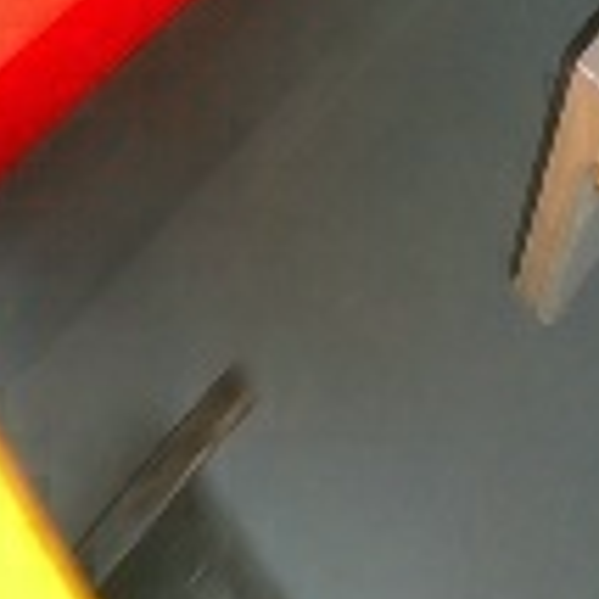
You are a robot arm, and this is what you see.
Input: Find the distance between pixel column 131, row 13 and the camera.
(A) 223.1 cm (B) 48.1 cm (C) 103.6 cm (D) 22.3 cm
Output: D
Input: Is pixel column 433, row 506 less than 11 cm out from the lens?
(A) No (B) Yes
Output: A
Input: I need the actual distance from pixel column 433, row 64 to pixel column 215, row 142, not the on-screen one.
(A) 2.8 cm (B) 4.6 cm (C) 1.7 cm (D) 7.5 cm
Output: D
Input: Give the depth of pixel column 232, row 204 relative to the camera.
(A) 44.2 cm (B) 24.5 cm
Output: B
